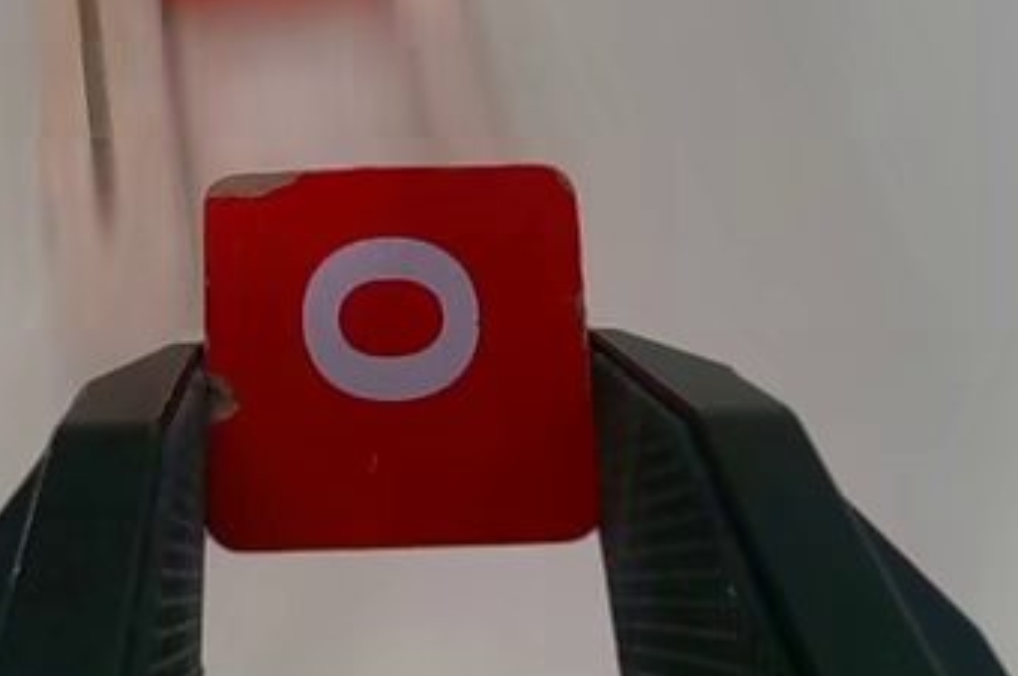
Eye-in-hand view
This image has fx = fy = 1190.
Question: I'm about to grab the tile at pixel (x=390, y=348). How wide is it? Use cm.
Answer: 3.1cm

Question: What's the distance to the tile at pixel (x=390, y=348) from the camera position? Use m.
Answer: 0.097m

